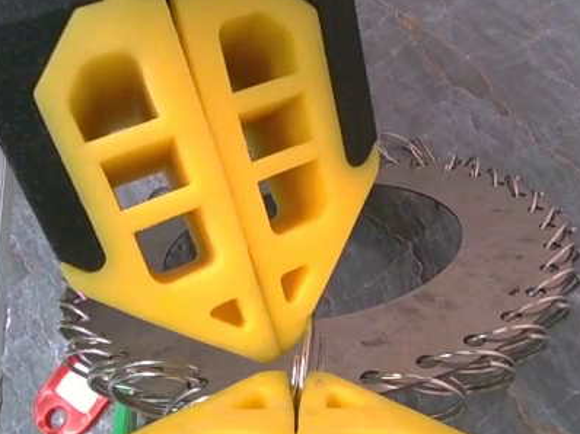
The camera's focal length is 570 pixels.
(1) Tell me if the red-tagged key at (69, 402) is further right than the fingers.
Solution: no
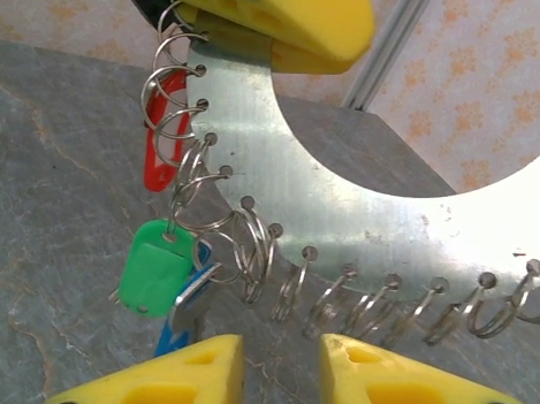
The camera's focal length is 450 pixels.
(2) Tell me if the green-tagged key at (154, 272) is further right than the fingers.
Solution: no
